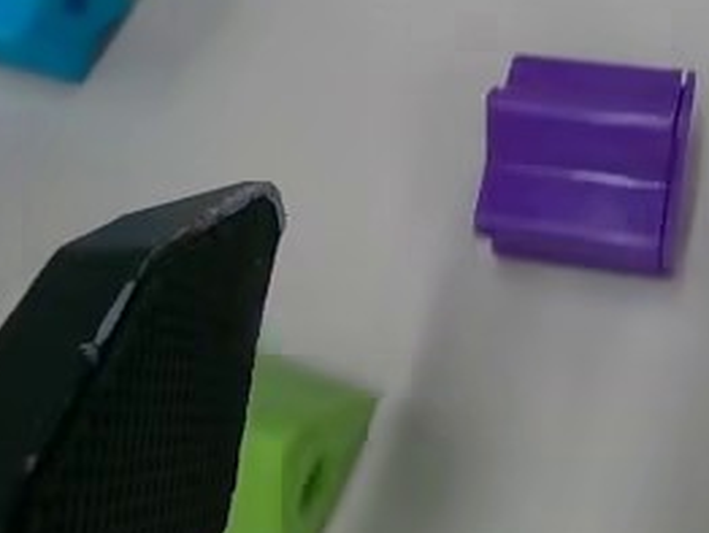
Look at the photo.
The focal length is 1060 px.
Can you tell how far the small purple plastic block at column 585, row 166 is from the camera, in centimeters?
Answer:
15.7
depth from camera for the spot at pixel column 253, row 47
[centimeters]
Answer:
20.7
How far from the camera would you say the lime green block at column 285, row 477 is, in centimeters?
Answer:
14.5
